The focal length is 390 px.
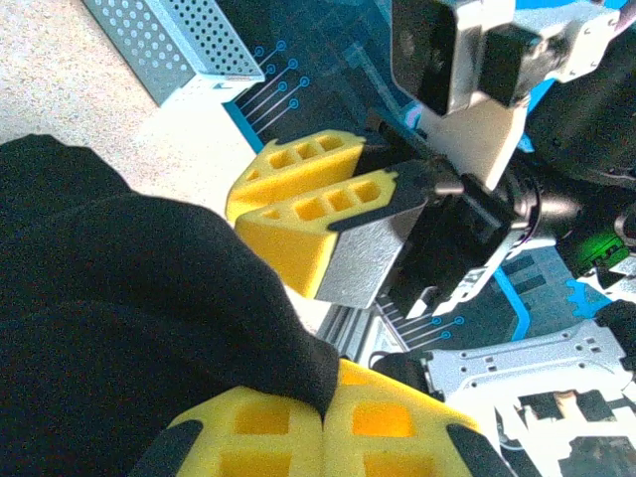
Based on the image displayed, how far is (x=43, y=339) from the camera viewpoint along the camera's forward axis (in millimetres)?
96

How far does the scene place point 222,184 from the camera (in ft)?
1.841

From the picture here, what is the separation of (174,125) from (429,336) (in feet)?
1.968

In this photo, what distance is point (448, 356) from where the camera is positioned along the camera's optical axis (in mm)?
439

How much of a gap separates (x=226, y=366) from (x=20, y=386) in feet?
0.196

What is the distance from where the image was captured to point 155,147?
48.4 cm

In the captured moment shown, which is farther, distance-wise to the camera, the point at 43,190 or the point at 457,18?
the point at 43,190

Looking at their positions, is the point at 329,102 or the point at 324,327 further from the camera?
the point at 329,102

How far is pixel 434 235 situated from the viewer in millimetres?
165

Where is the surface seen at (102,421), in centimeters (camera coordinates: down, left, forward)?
(4.5, 5.3, 9.5)

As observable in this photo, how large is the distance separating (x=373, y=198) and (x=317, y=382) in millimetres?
90

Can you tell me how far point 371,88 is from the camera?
653 mm

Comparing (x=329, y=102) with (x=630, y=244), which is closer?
(x=630, y=244)

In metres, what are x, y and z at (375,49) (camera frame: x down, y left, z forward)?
(-0.309, -0.094, 0.630)

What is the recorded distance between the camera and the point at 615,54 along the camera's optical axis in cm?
16.0

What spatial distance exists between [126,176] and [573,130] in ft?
1.351

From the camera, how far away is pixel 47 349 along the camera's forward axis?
9.6 cm
